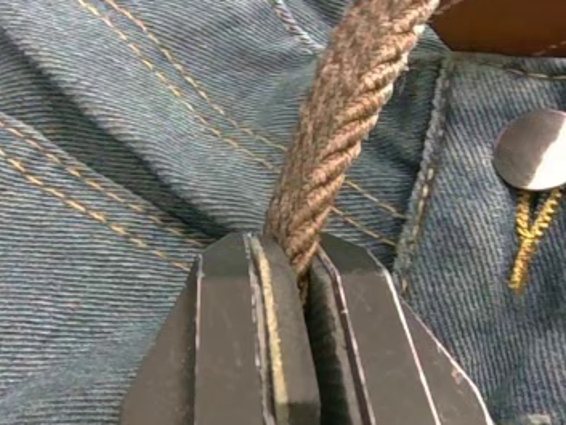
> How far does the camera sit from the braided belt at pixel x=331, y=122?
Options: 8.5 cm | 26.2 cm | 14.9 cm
8.5 cm
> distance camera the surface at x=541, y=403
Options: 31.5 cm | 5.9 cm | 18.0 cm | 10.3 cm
10.3 cm
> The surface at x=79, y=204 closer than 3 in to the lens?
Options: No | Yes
No
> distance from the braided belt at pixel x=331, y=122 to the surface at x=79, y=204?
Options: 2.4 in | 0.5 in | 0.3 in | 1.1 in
2.4 in
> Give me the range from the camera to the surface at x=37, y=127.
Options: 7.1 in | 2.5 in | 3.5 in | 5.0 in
5.0 in
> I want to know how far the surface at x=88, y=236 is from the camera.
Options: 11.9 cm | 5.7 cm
11.9 cm
